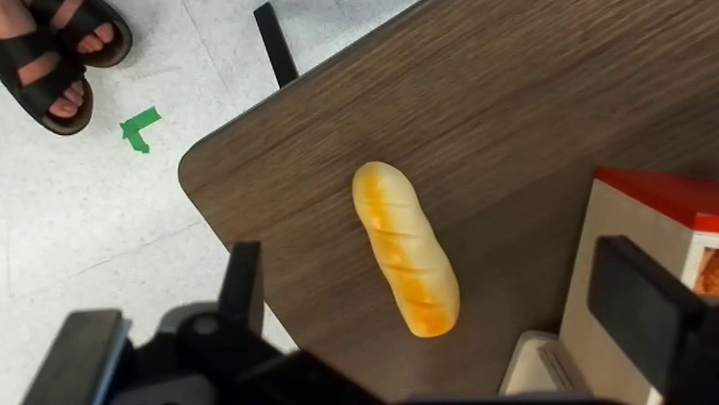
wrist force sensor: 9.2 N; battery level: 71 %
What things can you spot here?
I can see a bread-shaped object, a brown table, a red-topped box, a pale item beside it, dark gripper parts, green tape on the floor and feet in black sandals.
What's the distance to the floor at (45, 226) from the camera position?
It's about 43.5 inches away.
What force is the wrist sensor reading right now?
9.2 N
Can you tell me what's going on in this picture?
A robot's or hand-held gripper's camera looks down at a wooden-looking table with a toy-like loaf of bread on it, while someone in sandals stands nearby on a pale floor.
